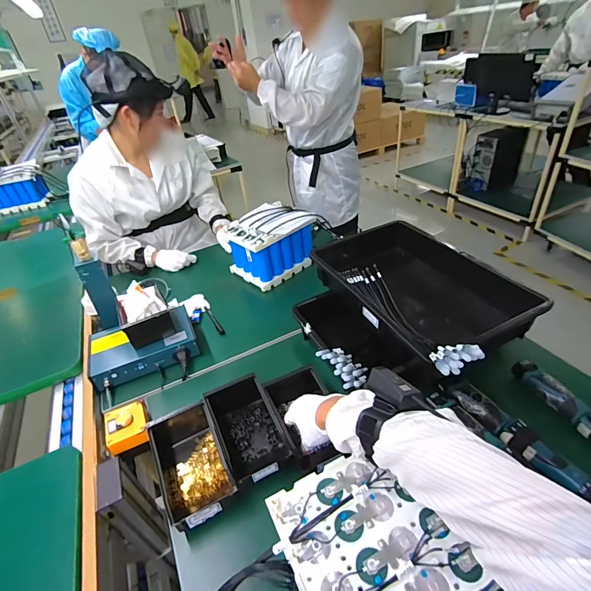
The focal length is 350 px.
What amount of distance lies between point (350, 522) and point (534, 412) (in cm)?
44.8

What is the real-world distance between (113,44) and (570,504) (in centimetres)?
256.6

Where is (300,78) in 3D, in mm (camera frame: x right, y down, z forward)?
(20, -850, 1371)

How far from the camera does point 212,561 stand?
509 millimetres

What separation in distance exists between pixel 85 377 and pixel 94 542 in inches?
13.63

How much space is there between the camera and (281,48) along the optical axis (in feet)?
4.669

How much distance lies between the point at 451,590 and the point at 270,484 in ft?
0.948

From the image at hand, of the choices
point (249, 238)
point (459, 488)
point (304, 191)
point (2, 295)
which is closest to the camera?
point (459, 488)

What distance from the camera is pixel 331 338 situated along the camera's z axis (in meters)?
0.823

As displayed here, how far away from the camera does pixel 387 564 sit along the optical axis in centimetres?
36.2

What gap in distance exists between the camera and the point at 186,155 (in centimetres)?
121.0

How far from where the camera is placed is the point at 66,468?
63.1 centimetres

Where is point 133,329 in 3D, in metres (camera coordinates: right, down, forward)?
(-0.359, 0.075, 0.776)

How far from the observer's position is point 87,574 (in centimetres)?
47.3

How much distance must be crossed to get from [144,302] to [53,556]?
0.484 m

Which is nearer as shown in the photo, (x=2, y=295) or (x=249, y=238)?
(x=249, y=238)

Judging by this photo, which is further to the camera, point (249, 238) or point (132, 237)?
point (132, 237)

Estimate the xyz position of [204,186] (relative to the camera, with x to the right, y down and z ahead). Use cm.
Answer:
(-33.6, -40.6, 130.2)

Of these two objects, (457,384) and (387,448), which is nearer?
(387,448)

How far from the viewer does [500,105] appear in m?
2.318

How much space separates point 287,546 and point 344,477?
10.1 cm

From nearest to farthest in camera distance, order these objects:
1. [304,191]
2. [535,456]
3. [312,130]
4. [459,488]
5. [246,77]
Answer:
1. [459,488]
2. [535,456]
3. [246,77]
4. [312,130]
5. [304,191]

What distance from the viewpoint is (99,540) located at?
519 mm
